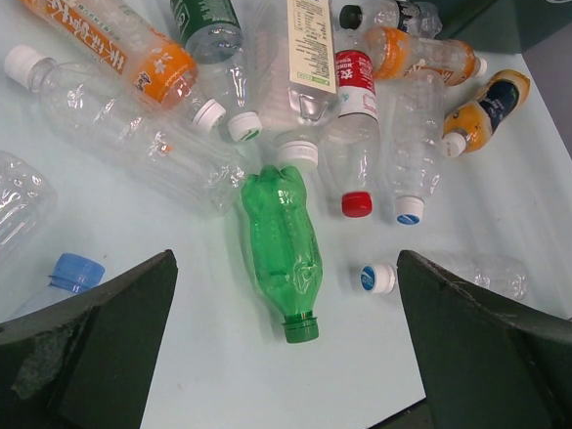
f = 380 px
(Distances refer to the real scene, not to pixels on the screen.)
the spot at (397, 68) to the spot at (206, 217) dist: 12 inches
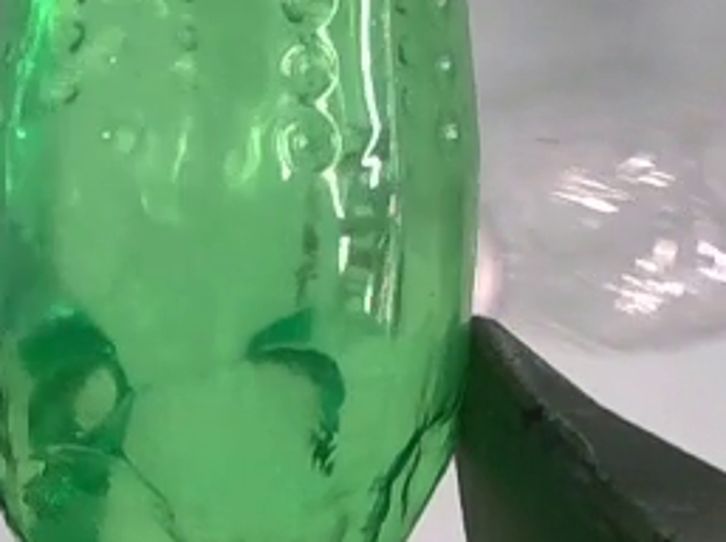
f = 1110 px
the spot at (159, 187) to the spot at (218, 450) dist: 1 inch
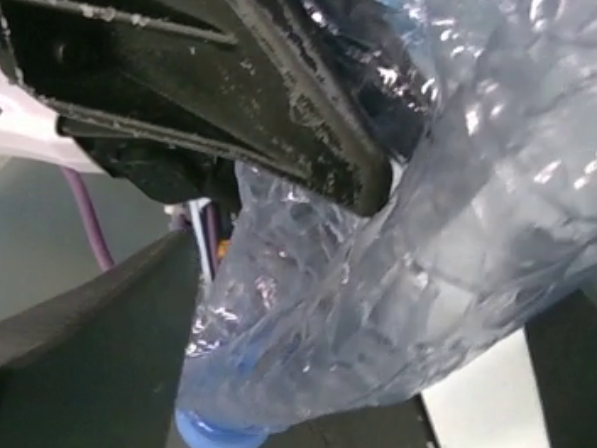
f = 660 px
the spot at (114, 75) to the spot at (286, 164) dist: 2 inches
